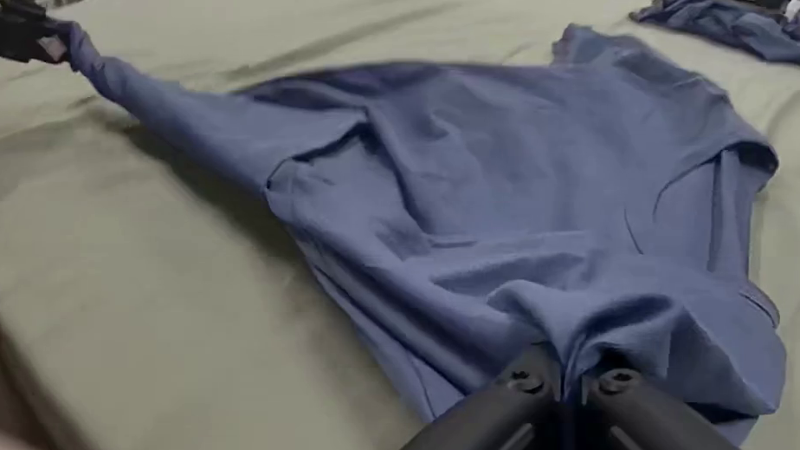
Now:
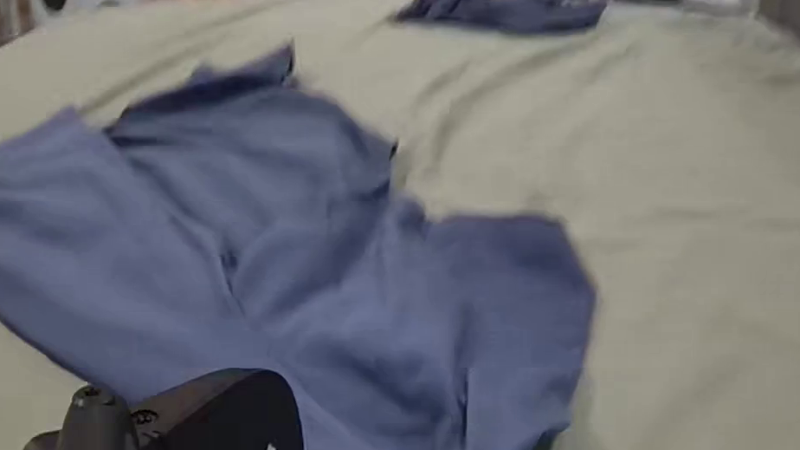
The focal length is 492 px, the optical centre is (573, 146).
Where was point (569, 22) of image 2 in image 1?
out of view
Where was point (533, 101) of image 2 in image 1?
out of view
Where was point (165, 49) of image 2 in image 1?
[389, 4]
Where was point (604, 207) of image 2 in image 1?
out of view
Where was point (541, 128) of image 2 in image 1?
out of view
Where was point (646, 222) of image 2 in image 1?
out of view
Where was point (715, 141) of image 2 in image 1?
out of view
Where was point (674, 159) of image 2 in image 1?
out of view
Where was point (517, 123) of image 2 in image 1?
out of view
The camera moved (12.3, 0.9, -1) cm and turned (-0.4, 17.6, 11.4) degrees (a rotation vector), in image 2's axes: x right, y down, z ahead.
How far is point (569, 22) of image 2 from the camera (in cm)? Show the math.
In image 1: out of view, so can't triangulate
Depth: about 81.0 cm
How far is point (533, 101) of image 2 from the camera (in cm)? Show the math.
In image 1: out of view, so can't triangulate
Depth: about 51.7 cm
